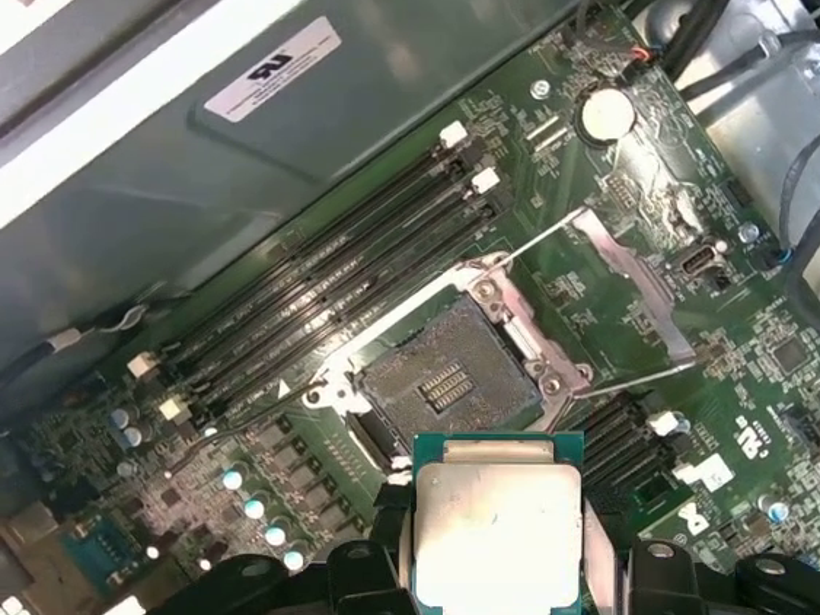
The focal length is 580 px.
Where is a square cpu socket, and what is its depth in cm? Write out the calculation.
Location: (440, 384)
Edge pixels: (395, 425), (504, 345)
Apparent size = sqrt((504 - 395)^2 + (425 - 345)^2) = 135 px
True size ≈ 5.5 cm
Distance = focal length * true size / apparent size = 580 * 5.5 / 135 = 23.6 cm
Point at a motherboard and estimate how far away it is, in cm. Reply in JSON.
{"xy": [758, 413], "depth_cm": 23.8}
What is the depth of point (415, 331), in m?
0.233
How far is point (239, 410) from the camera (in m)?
0.238
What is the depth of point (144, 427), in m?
0.237
